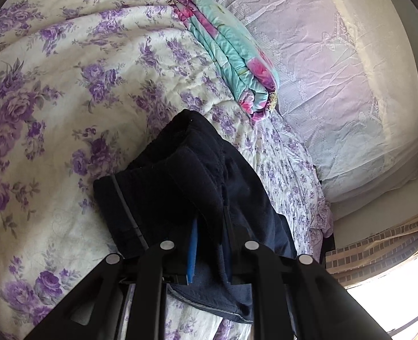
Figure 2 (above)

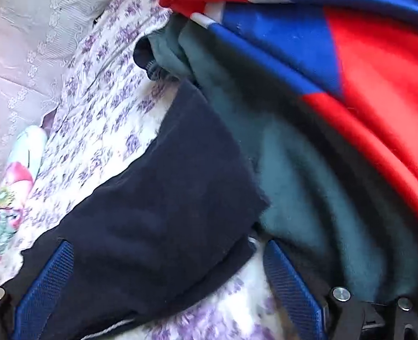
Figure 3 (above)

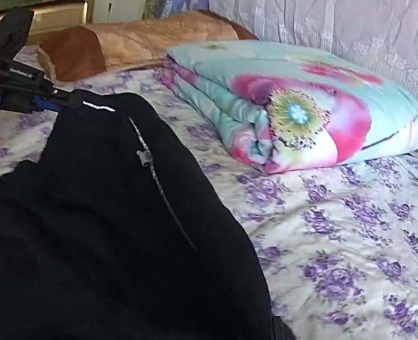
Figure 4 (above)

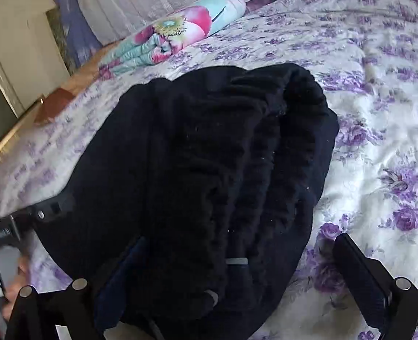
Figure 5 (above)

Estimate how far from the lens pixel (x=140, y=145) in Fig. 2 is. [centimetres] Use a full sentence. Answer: The distance from the camera to pixel (x=140, y=145) in Fig. 2 is 14.6cm.
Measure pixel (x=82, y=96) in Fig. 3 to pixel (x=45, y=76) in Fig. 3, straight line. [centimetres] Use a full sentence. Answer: Pixel (x=82, y=96) in Fig. 3 and pixel (x=45, y=76) in Fig. 3 sit about 22.1cm from each other.
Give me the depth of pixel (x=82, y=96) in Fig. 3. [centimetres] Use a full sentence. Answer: Pixel (x=82, y=96) in Fig. 3 appears at a camera distance of 71.4cm.
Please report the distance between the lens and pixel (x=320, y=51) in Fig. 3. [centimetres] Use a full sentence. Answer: From where the picture was taken, pixel (x=320, y=51) in Fig. 3 is about 10.4cm away.
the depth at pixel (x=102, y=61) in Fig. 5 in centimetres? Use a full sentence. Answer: The distance between the lens and pixel (x=102, y=61) in Fig. 5 is 71.6cm.
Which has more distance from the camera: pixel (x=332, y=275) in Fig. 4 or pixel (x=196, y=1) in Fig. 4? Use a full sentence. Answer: Comparing pixel (x=332, y=275) in Fig. 4 and pixel (x=196, y=1) in Fig. 4, the more distant object is pixel (x=196, y=1) in Fig. 4.
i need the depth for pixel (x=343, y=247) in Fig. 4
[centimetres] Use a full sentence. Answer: The depth of pixel (x=343, y=247) in Fig. 4 is 36.1cm.
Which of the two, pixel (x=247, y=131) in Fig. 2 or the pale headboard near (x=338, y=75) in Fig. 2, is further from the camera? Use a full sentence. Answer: Comparing how far pixel (x=247, y=131) in Fig. 2 and the pale headboard near (x=338, y=75) in Fig. 2 are from the camera, the farther is the pale headboard near (x=338, y=75) in Fig. 2.
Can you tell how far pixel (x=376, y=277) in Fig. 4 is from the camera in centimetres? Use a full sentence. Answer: Pixel (x=376, y=277) in Fig. 4 lies at roughly 32.6cm from the camera.
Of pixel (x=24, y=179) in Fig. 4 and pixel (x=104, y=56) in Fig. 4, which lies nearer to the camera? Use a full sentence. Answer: Between pixel (x=24, y=179) in Fig. 4 and pixel (x=104, y=56) in Fig. 4, the one more in the foreground is pixel (x=24, y=179) in Fig. 4.
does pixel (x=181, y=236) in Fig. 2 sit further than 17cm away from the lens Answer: No
